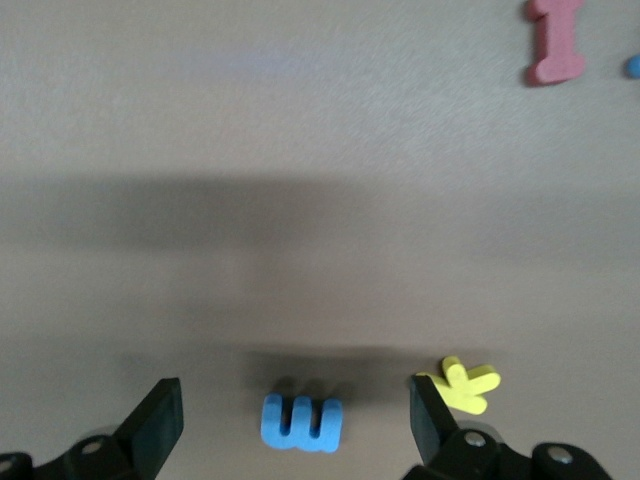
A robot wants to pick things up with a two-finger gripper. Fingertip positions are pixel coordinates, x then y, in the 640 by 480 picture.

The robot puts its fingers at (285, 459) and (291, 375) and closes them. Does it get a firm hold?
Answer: Yes

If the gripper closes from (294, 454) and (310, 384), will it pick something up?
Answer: Yes

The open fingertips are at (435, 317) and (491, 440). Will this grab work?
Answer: Yes

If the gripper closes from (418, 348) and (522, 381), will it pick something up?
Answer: Yes

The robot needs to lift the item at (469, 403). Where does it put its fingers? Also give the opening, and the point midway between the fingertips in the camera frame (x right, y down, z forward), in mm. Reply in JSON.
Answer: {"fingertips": [[423, 401], [513, 353]], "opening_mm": 46, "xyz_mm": [66, 62, 175]}

